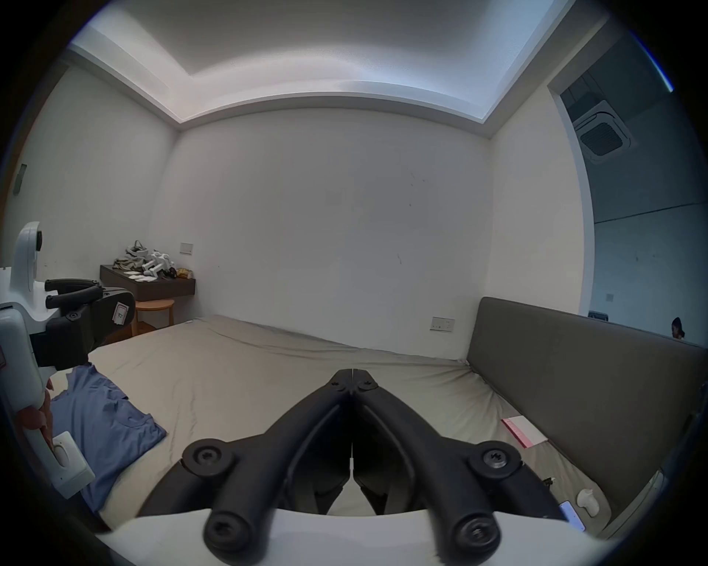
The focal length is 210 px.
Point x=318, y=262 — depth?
4.7 feet
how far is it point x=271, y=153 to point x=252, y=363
5.0 feet
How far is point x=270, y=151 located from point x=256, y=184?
1.0 feet
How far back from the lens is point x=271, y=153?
4.6 feet
